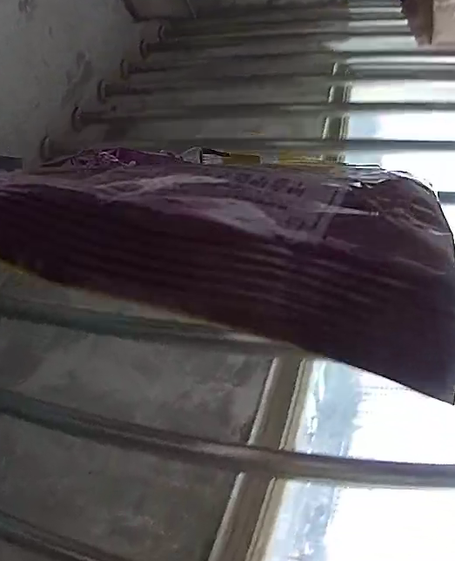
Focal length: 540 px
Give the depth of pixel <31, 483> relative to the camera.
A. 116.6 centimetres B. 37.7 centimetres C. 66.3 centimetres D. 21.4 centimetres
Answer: C
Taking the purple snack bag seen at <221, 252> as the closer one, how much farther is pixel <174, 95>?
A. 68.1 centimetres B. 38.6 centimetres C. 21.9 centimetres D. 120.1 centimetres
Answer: D
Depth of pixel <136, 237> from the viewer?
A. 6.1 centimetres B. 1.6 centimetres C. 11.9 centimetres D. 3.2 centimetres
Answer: A
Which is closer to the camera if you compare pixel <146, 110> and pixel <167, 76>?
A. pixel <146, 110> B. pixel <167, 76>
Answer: A
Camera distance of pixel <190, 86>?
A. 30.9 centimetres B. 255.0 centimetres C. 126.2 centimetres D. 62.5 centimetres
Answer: C
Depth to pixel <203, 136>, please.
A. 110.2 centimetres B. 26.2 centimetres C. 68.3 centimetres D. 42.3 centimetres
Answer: A
